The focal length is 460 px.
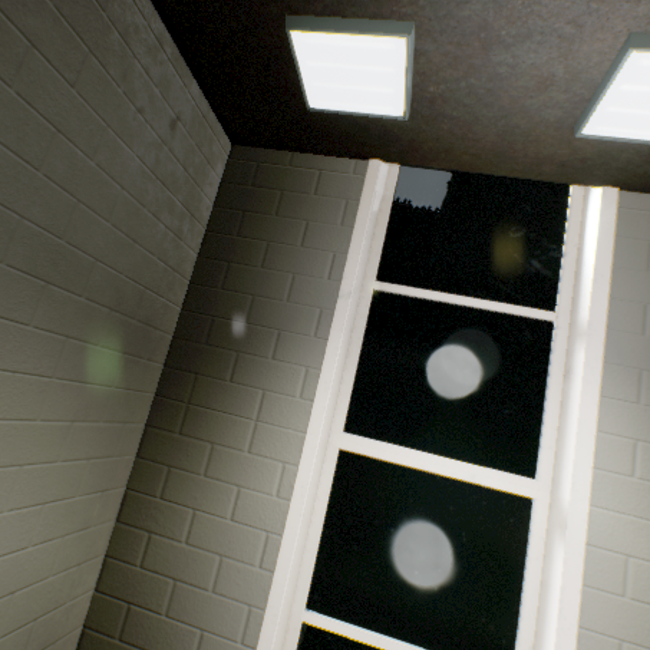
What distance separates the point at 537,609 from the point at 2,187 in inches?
110

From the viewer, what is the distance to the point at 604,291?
232cm

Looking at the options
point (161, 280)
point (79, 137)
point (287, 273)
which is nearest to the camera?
point (79, 137)

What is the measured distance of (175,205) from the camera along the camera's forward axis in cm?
237

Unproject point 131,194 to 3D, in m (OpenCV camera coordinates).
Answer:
(-0.87, -0.59, 2.00)

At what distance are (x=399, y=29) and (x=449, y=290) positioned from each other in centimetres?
139

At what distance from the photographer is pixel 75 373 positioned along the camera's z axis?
6.24 ft

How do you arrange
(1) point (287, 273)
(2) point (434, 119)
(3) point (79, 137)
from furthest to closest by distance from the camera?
(1) point (287, 273)
(2) point (434, 119)
(3) point (79, 137)

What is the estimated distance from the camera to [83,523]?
2176 mm

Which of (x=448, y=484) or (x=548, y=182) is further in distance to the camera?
(x=548, y=182)

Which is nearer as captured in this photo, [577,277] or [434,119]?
[434,119]

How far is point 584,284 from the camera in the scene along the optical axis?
7.90ft

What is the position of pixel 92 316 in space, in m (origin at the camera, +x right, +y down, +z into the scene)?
(-0.99, -0.04, 1.93)

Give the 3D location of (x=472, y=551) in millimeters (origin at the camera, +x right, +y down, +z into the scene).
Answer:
(730, 1116, 2350)

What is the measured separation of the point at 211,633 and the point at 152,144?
2.33 meters

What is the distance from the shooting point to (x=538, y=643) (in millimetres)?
2165

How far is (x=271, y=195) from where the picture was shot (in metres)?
2.73

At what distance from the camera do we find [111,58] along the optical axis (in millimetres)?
1715

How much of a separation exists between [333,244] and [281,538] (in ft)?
5.10

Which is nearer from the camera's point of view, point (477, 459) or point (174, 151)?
point (174, 151)

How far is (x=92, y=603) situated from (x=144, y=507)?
511mm

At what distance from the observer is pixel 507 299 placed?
2.59m

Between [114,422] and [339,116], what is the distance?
6.28 ft
